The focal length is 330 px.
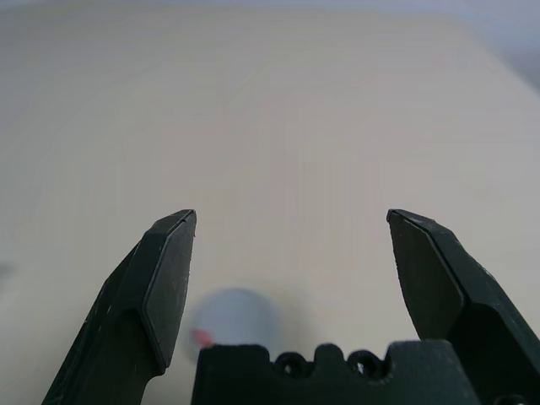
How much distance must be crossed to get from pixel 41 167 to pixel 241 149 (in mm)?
185

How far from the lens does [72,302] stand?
20.7 cm

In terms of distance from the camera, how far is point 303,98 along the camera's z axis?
38.6 cm

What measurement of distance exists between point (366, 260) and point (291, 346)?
82 mm

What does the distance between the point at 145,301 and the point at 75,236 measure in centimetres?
20.7

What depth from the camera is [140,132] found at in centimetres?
33.9

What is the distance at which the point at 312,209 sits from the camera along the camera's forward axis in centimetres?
26.9

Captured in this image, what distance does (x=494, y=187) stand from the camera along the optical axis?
0.286m

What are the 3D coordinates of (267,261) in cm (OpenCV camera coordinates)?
(0.1, 4.1, 23.0)

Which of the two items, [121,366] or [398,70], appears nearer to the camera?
[121,366]

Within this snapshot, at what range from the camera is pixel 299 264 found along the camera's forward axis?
0.227 m

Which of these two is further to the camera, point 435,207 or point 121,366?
point 435,207

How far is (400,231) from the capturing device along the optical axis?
0.378 feet

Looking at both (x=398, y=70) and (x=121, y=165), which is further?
(x=398, y=70)

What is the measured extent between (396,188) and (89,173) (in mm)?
272

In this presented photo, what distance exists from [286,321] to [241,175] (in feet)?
0.470

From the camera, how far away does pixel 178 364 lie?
6.88 inches

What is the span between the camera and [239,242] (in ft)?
0.803

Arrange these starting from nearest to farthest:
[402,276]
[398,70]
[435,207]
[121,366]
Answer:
[121,366]
[402,276]
[435,207]
[398,70]

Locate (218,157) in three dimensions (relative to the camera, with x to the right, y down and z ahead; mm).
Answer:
(-44, -42, 312)

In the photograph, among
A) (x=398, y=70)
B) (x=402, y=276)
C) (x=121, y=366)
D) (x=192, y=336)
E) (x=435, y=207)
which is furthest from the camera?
(x=398, y=70)

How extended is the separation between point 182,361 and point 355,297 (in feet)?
0.352

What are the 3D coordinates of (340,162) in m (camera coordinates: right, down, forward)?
(0.069, -0.037, 0.308)
